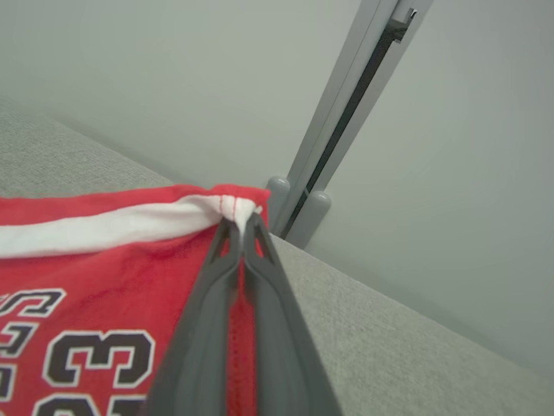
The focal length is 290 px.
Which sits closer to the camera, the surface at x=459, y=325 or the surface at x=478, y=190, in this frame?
The surface at x=478, y=190.
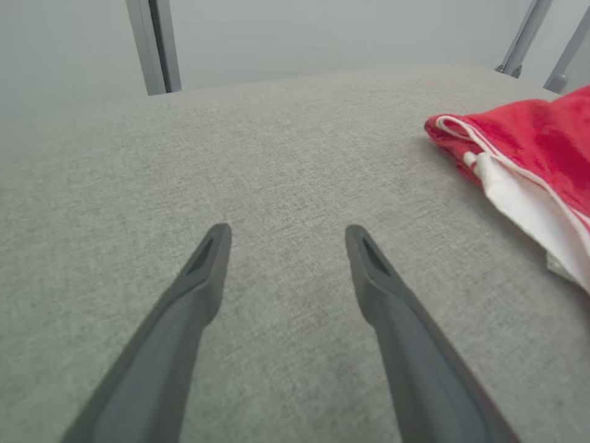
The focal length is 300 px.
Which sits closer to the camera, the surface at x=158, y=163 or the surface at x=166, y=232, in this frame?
The surface at x=166, y=232.
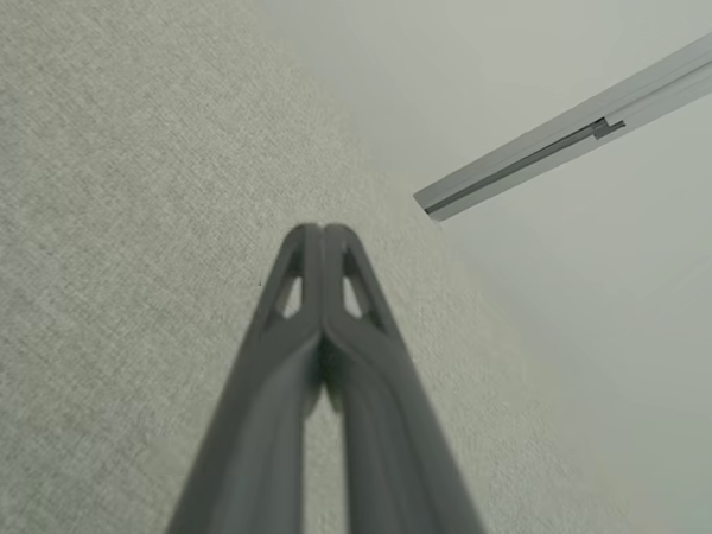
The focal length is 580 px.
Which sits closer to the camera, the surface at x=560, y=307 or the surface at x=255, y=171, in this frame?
The surface at x=255, y=171.
